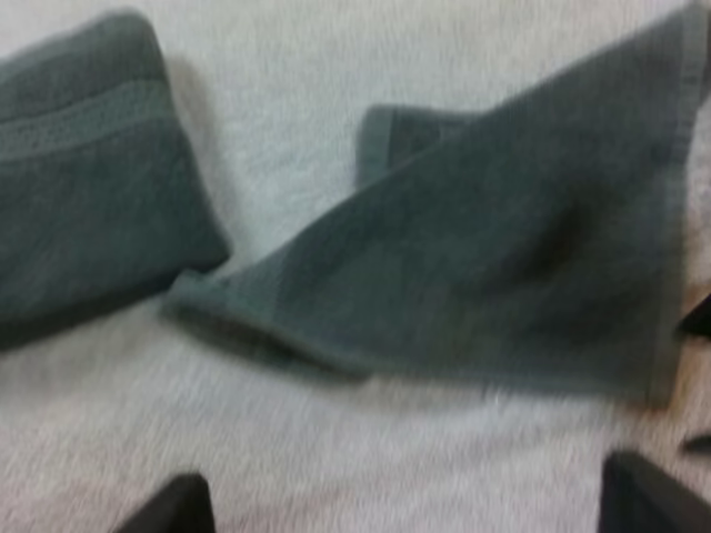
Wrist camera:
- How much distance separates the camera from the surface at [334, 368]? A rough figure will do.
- 0.31m.
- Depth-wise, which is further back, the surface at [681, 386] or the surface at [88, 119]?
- The surface at [681, 386].
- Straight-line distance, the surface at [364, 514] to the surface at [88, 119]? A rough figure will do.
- 0.20m.
